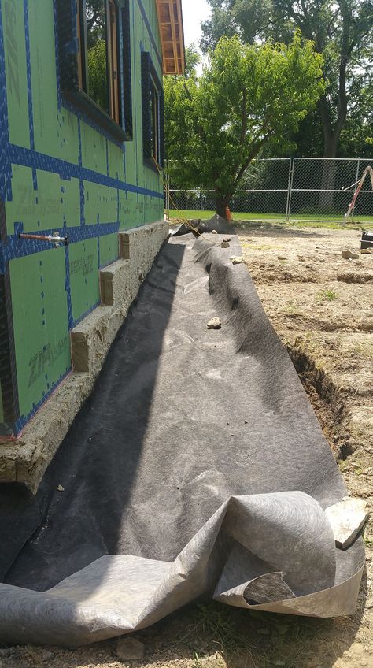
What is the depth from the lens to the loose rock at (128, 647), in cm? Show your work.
Edges: (115, 649), (144, 649)
Real span across the view ≈ 9.2 cm
Span in pixels = 144 − 115 = 29 px
Focal length ≈ 510 px
Distance from the camera = focal length × real span ÷ span in pixels = 510 × 9.2 ÷ 29 = 161.8 cm
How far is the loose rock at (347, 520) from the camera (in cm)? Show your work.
Edges: (345, 496), (345, 549)
Real span across the view ≈ 21.6 cm
Span in pixels = 549 − 496 = 53 px
Distance from the camera = focal length × real span ÷ span in pixels = 510 × 21.6 ÷ 53 = 207.8 cm
